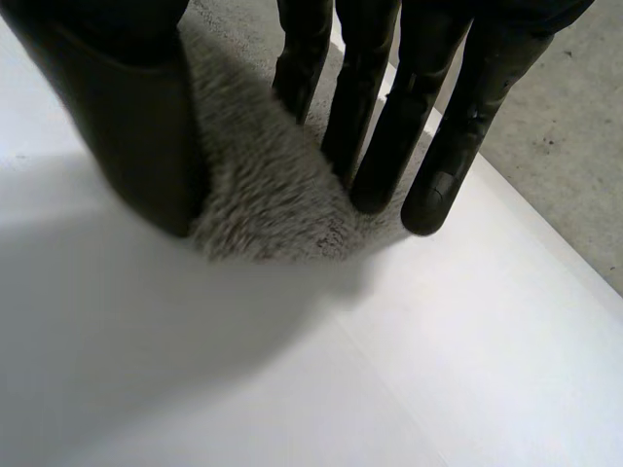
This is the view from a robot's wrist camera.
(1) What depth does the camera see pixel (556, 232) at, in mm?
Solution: 553 millimetres
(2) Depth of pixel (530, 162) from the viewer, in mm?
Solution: 562 millimetres
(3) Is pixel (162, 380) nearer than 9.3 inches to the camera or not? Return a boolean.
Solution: True
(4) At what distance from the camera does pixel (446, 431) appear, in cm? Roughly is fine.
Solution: 14 centimetres
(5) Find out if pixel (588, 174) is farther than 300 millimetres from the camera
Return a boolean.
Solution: True
